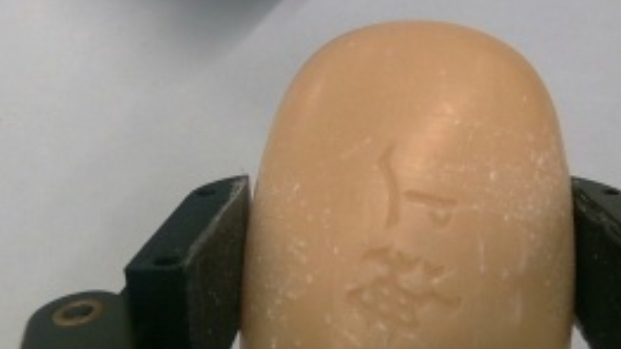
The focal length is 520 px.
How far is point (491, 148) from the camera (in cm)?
8.2
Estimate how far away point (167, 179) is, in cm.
19.9
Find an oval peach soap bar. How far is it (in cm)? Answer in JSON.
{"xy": [406, 326], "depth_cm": 7.5}
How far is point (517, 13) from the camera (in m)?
0.211
